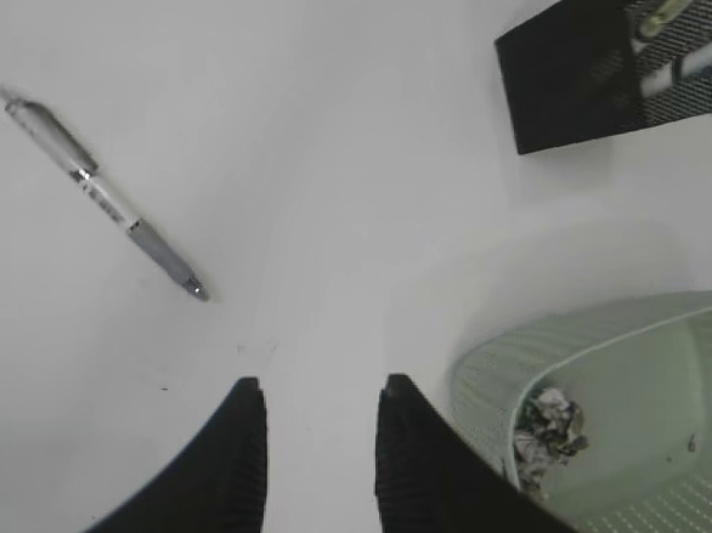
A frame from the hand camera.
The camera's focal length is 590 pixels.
**Needed: the hand-frame displacement taking the fingertips to the basket at (616,400).**
19.7 centimeters to the right, 16.8 centimeters down and 21.7 centimeters forward.

